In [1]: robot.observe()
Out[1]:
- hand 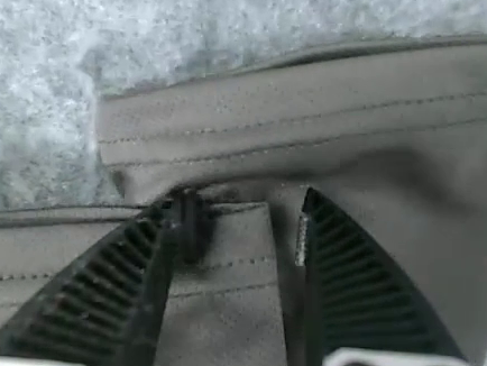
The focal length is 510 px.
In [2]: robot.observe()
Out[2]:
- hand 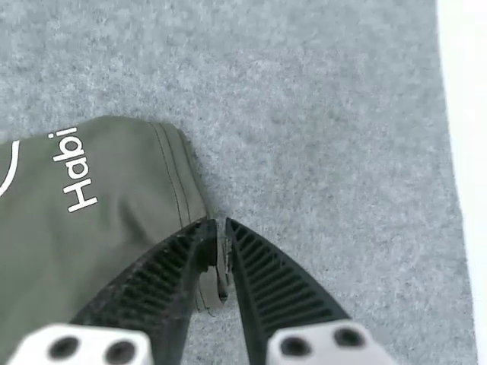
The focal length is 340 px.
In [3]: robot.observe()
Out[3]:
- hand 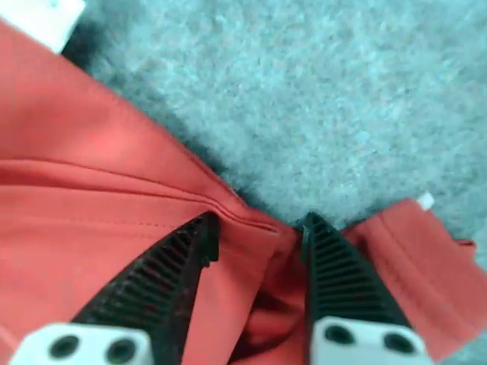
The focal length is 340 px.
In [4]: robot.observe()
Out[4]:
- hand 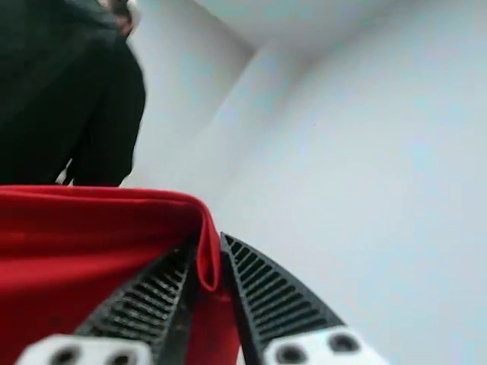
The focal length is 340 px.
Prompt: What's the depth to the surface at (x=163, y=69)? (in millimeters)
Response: 1613 millimeters

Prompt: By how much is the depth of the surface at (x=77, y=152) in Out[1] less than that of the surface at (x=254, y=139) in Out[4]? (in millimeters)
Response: 1446 millimeters

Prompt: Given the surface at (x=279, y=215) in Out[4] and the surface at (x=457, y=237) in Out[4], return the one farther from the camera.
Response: the surface at (x=279, y=215) in Out[4]

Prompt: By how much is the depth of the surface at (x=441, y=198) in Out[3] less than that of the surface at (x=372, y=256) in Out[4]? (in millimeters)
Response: 561 millimeters

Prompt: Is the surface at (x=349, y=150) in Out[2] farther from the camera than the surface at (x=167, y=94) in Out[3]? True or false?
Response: true

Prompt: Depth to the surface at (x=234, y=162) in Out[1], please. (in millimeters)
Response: 127 millimeters

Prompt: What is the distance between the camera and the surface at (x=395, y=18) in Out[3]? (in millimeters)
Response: 82 millimeters

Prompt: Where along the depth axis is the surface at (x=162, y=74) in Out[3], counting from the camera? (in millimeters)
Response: 97 millimeters

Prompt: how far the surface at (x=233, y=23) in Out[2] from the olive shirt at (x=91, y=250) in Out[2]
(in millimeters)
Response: 213 millimeters

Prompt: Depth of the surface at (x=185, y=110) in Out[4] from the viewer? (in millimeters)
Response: 1605 millimeters

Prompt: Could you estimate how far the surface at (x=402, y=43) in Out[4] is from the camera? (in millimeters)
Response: 1035 millimeters

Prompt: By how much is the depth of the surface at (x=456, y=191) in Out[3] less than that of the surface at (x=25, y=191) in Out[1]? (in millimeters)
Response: 37 millimeters

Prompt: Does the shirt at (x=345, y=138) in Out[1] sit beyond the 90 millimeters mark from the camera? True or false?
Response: true

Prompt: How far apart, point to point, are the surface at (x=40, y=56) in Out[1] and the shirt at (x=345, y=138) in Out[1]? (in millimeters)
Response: 76 millimeters

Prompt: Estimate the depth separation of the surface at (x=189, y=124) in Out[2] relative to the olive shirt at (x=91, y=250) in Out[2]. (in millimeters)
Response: 46 millimeters

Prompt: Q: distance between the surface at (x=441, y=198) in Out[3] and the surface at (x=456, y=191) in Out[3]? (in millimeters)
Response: 5 millimeters

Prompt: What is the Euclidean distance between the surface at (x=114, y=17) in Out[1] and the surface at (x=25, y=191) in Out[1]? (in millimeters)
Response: 57 millimeters

